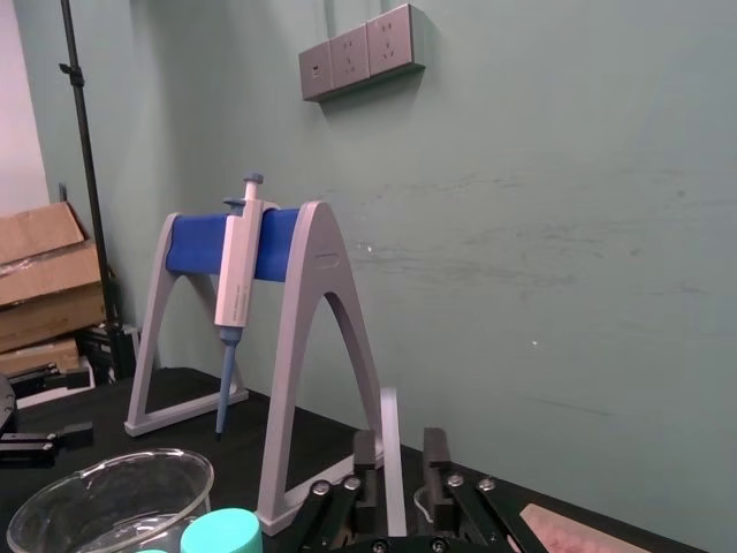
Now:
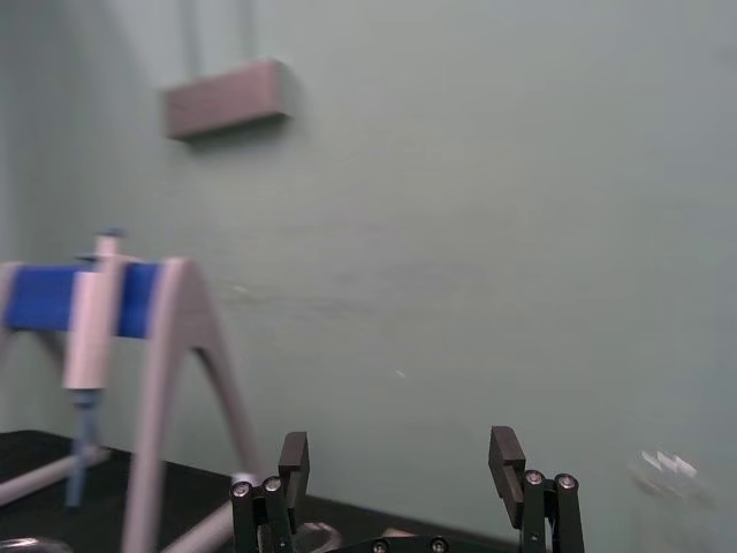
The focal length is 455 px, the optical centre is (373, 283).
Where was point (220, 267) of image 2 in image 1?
[351, 227]
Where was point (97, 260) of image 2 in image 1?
[240, 205]
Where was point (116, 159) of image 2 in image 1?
[259, 125]
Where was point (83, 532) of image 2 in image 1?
[227, 458]
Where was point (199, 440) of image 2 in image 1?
[327, 394]
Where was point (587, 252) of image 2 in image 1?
out of view
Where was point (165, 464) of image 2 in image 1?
[295, 409]
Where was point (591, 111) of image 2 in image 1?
out of view
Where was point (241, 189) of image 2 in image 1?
[373, 147]
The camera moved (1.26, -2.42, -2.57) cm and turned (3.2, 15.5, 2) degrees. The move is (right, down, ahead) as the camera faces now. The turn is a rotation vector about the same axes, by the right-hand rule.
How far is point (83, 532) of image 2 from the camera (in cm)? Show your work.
Match in image 1: (227, 458)
Lens distortion: small
Without the rotation = (227, 458) rotated by (-3.2, -15.5, -2) degrees = (76, 523)
Parallax in y = 523 - 532 = -9 px, too small to triangulate
Depth ~ 45.6 cm
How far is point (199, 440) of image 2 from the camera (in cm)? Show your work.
Match in image 1: (327, 394)
Lens distortion: small
Without the rotation = (327, 394) rotated by (-3.2, -15.5, -2) degrees = (199, 434)
Parallax in y = 434 - 440 = -6 px, too small to triangulate
Depth ~ 94.7 cm
